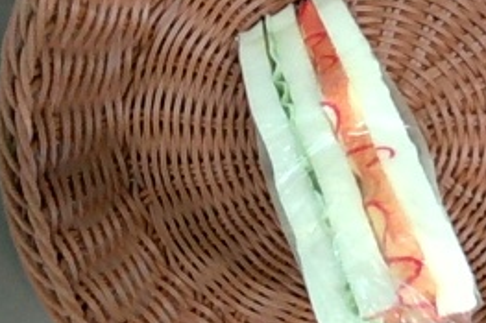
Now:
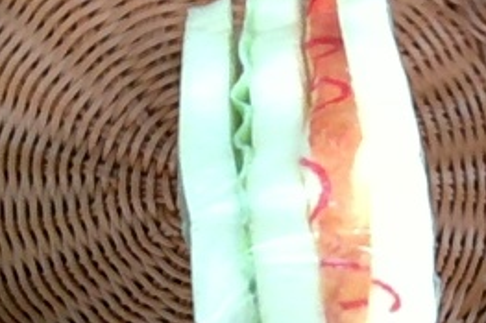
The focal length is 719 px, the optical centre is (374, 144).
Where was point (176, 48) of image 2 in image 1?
[359, 8]
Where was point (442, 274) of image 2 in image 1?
out of view
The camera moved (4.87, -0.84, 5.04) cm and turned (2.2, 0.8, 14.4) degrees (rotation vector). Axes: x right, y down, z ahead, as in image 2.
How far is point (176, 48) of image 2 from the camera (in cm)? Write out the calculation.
In image 1: (359, 8)
Lens distortion: small
Without the rotation = (359, 8) rotated by (-2.2, -0.8, -14.4) degrees = (319, 45)
Parallax in x = 319 - 176 = 143 px
Pixels from centre = 319 - 374 = -55 px
Depth = (focal length · move right - pixels from centre · move ahead) / parallax = (719 · 4.87 - (-55) · 5.04) / 143 = (3501.53 - (-277.2)) / 143 = 3778.73 / 143 = 26.4 cm
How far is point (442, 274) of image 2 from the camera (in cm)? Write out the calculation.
In image 1: out of view, so can't triangulate
Depth by eye ≈ 27.5 cm
